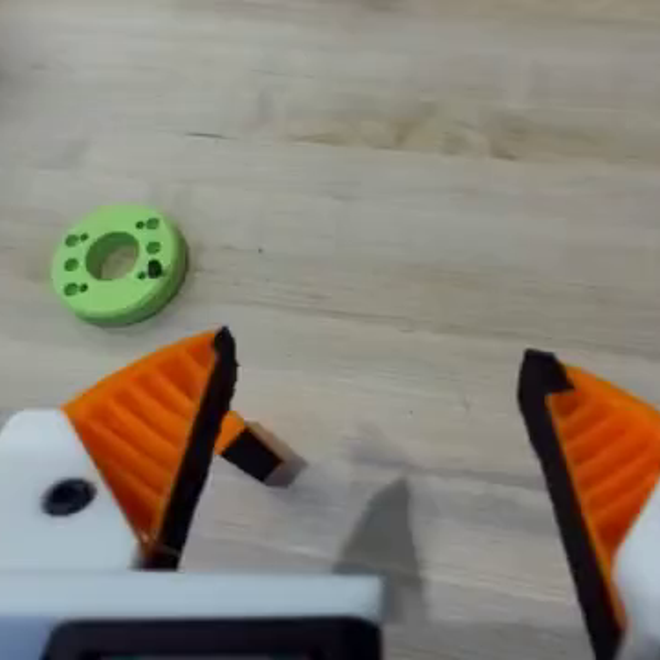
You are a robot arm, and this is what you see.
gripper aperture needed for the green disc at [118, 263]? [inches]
Just about 3.4 in.
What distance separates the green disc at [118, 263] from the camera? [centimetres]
Approximately 47.2 cm.
